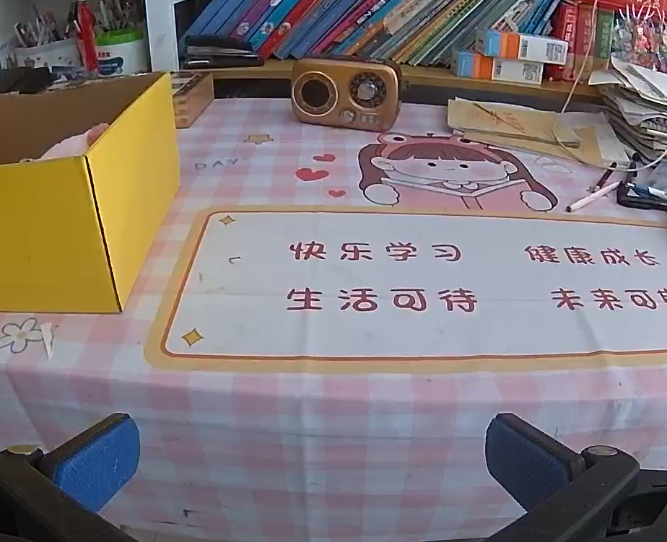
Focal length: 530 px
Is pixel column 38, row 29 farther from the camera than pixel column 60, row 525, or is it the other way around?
pixel column 38, row 29

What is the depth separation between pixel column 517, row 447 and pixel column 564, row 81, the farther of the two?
approx. 68.7 cm

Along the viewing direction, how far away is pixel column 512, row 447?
approx. 11.1 cm

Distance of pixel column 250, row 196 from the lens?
approx. 50.3 cm

